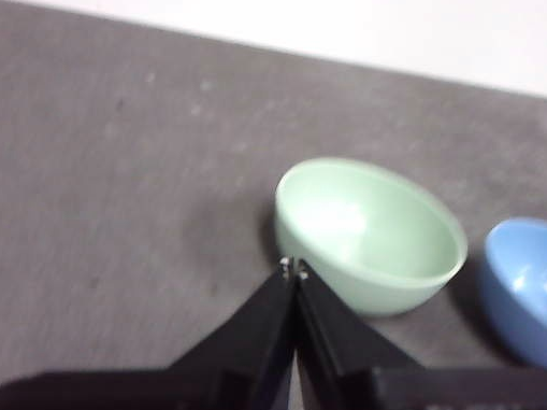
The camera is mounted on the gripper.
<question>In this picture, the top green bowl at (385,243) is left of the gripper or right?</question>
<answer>My answer: right.</answer>
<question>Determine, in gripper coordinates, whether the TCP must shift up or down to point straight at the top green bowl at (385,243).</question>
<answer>It's down in the gripper's frame.</answer>
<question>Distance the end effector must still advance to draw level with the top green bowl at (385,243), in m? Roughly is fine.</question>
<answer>Approximately 0.23 m.</answer>
